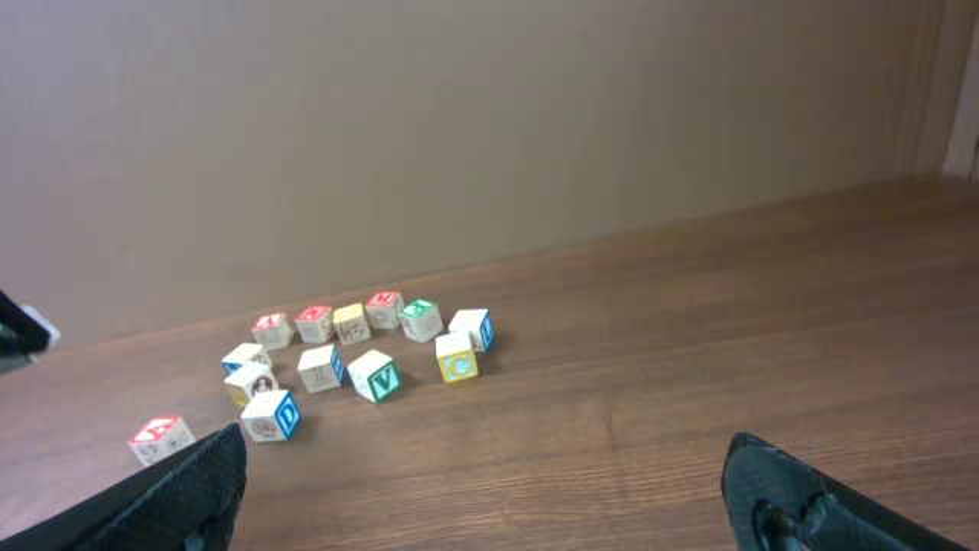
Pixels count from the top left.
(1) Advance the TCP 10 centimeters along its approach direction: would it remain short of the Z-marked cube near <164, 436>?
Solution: yep
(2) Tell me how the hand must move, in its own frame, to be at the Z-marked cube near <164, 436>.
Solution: 26.2 centimeters left, then 21.5 centimeters down, then 23.5 centimeters forward
